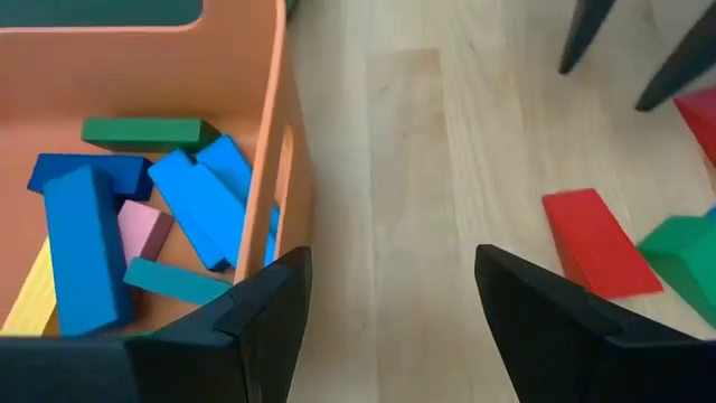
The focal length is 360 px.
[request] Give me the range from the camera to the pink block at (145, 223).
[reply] That's 0.198 m.
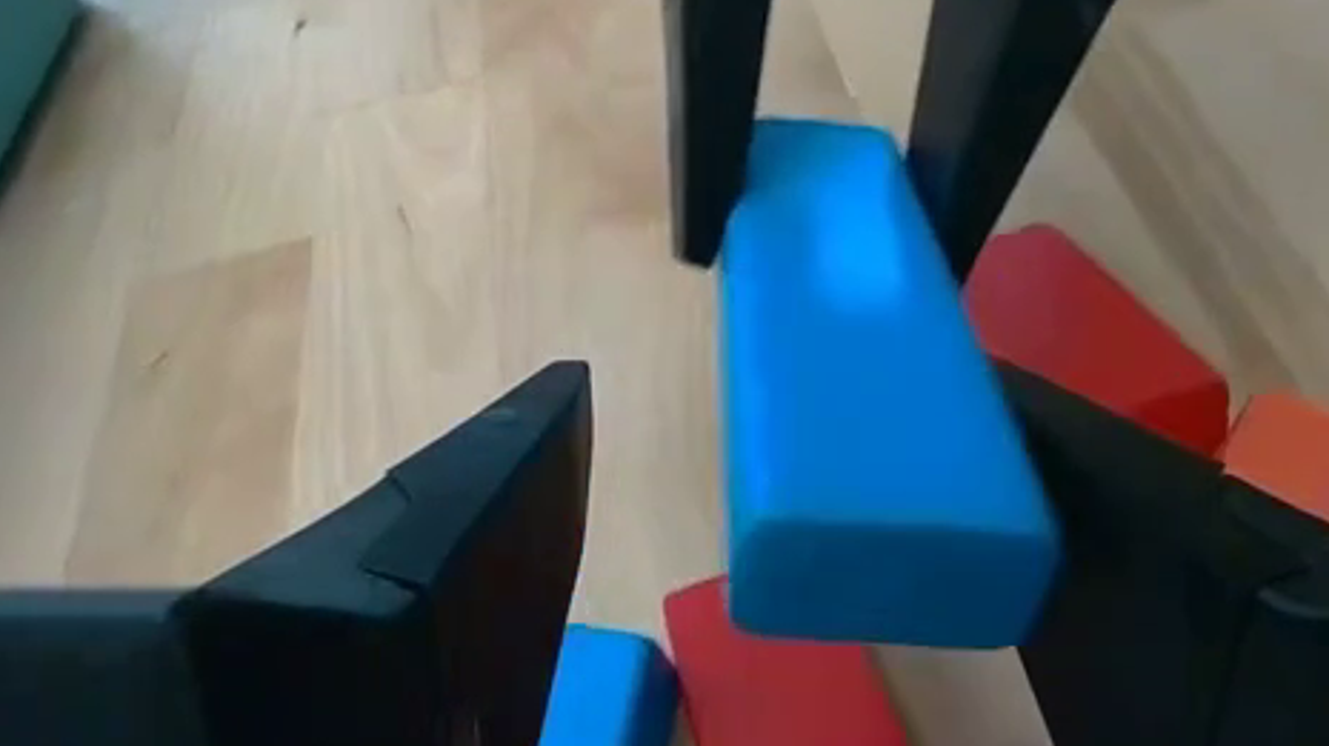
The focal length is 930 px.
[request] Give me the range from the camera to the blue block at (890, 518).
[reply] That's 0.068 m.
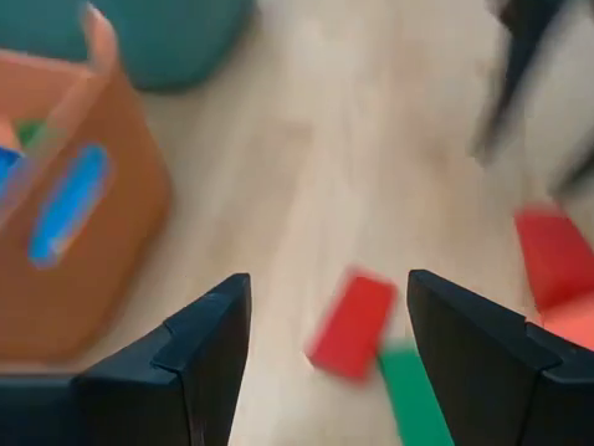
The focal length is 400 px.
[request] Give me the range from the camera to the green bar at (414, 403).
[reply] That's 0.190 m.
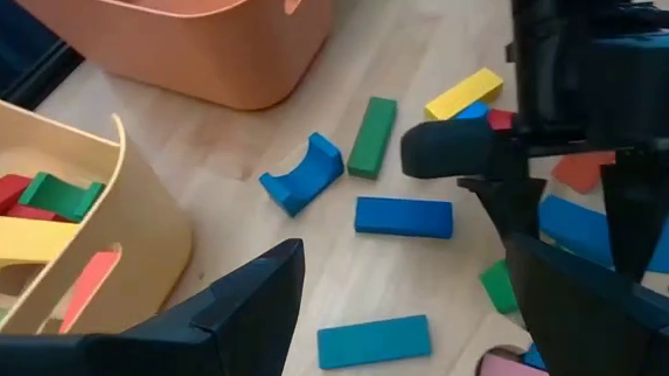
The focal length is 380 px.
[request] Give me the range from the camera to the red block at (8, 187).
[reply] That's 0.293 m.
